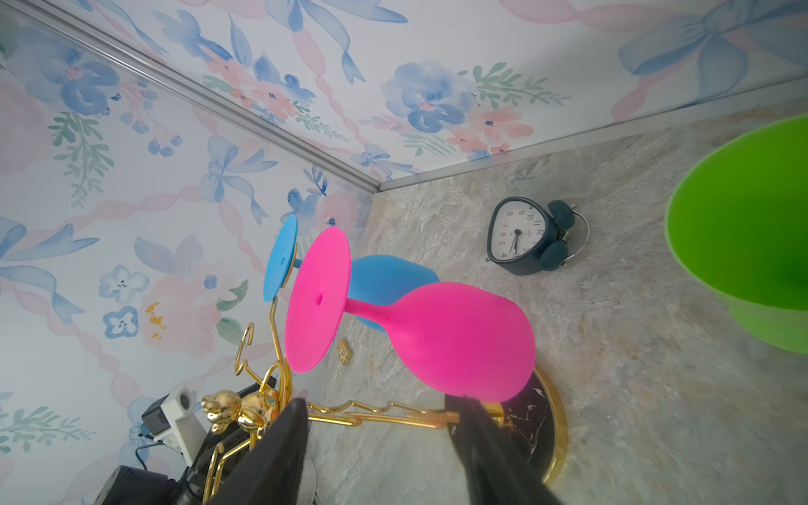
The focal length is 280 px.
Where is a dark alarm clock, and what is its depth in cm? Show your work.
Position in the image: (528, 248)
Endpoints: (535, 272), (541, 206)
Size in the image = sqrt((541 - 535)^2 + (272 - 206)^2) = 66 px
Physical size: about 7.6 cm
Distance from the camera = focal length * physical size / size in the image = 280 * 7.6 / 66 = 32.2 cm
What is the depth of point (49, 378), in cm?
51.8
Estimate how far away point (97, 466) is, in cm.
56.8
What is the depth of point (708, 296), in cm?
24.5
